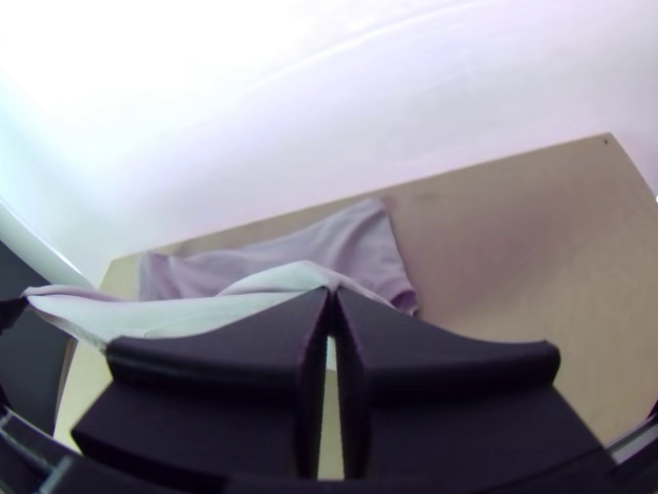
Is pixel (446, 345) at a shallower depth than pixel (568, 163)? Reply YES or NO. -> YES
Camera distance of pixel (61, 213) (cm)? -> 68.8
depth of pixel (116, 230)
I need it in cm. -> 70.3
